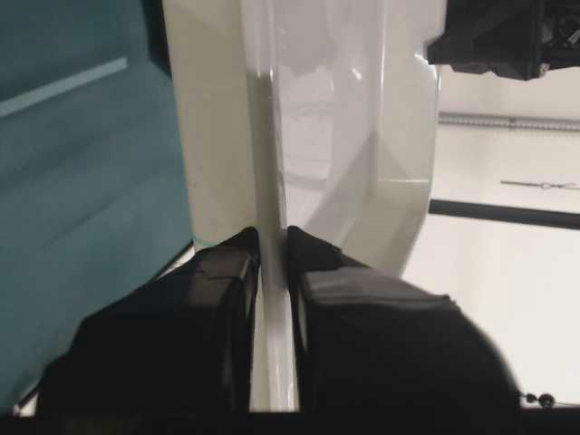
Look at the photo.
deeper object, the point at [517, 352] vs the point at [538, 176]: The point at [517, 352]
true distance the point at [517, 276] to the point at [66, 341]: 1.056 m
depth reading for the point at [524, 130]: 1.161 m
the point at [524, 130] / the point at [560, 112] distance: 0.073 m
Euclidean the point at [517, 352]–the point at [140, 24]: 1.197 m
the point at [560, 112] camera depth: 1.134 m
